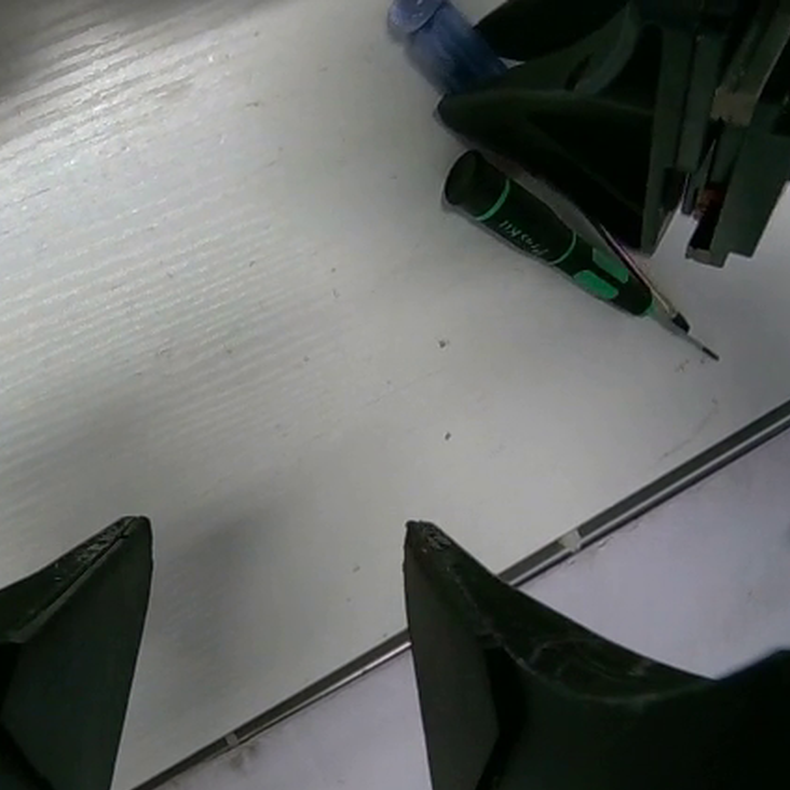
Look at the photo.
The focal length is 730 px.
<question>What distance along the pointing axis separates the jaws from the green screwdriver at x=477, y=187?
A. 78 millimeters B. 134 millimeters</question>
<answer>B.</answer>
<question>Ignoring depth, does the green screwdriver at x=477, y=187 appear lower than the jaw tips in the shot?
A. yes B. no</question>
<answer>B.</answer>
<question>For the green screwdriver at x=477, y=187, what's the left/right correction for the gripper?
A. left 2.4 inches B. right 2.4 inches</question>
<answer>B.</answer>
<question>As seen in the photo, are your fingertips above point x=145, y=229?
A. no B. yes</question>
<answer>A.</answer>
